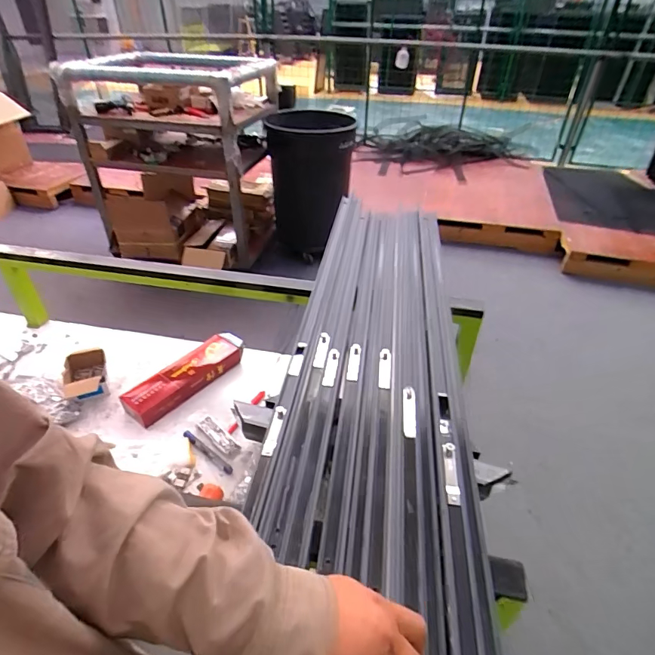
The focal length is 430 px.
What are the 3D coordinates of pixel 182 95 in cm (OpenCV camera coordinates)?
(-70.4, -113.0, 208.1)

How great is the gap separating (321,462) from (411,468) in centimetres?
11.9

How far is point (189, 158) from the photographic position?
2251 mm

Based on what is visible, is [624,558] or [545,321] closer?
[624,558]

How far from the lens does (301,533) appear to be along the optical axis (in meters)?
0.499

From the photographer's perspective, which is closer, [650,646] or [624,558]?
[650,646]

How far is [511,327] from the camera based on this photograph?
84.48 inches

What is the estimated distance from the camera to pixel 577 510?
135.9 cm

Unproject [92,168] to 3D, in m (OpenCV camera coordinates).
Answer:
(-1.267, -0.856, 2.304)

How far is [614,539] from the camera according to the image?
4.186 feet

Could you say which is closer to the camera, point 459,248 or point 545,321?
point 545,321

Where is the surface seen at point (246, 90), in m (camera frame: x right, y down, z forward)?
(-0.463, -1.349, 2.436)

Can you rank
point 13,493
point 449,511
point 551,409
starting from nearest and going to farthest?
point 13,493
point 449,511
point 551,409

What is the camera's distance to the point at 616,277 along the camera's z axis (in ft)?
7.550

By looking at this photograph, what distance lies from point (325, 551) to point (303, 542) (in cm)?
2.9

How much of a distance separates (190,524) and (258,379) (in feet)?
2.425

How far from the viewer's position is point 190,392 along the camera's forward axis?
40.04 inches

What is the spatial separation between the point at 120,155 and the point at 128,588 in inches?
96.94

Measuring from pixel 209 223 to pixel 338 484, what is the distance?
7.791ft

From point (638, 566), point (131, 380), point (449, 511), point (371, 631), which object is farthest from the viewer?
point (638, 566)

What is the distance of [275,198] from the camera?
2.674m

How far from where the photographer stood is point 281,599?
31.0 cm

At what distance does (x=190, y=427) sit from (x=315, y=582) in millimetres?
659
